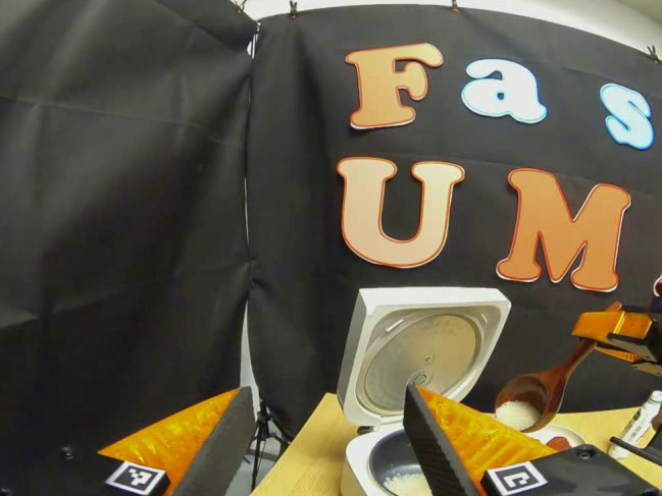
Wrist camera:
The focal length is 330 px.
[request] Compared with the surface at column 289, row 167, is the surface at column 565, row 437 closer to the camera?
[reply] Yes.
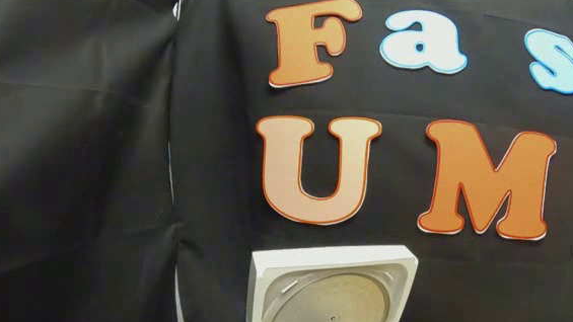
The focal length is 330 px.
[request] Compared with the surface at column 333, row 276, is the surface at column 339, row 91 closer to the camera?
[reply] No.
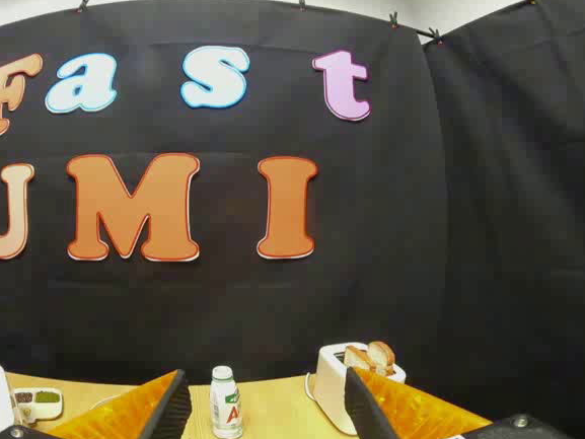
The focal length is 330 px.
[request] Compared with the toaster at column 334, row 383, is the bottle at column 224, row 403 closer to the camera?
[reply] Yes.
